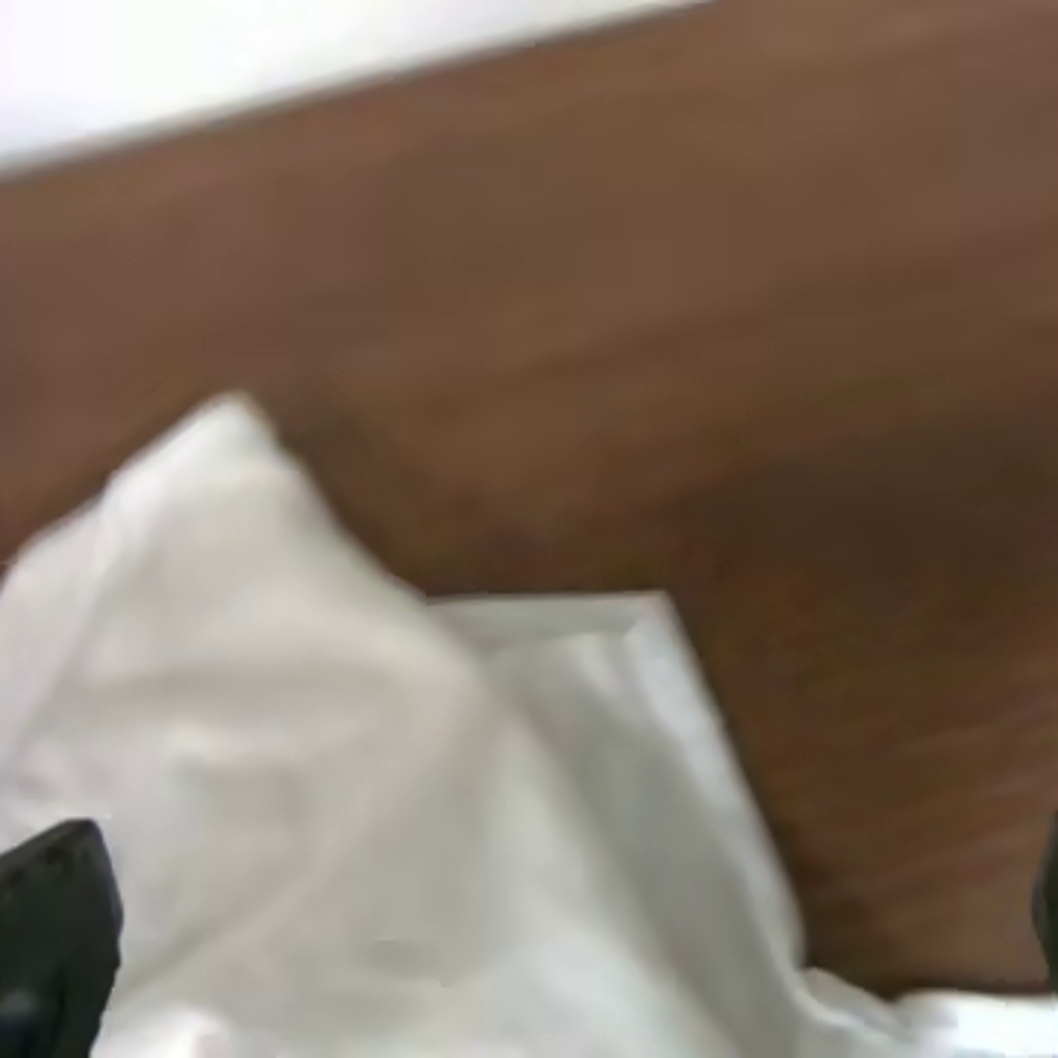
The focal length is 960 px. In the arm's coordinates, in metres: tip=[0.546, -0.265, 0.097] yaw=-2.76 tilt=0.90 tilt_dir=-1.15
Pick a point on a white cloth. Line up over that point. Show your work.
White cloth: pixel (415, 797)
Spot straight below the gripper: (594, 914)
Gap right in the picture ≈ -0.032 m
Gap up in the picture ≈ 0.018 m
Picture right, in the arm's axes = (cos(yaw), sin(yaw)) = (cos(-2.76), sin(-2.76)) = (-0.928, -0.372)
Picture up, in the arm's axes = (-sin(yaw), cos(yaw)) = (0.372, -0.928)
Move = gap right × picture right + gap up × picture up = -0.032 × (-0.928, -0.372) + 0.018 × (0.372, -0.928) = (0.036, -0.005) m
New position = tip + move = (0.546, -0.265) + (0.036, -0.005) = (0.582, -0.270) m
Distance to move = √(0.036² + (-0.005)²) = 0.036 m
Lined up to begin with (within 0.02 m)? 0.036 ≥ 0.02, so no
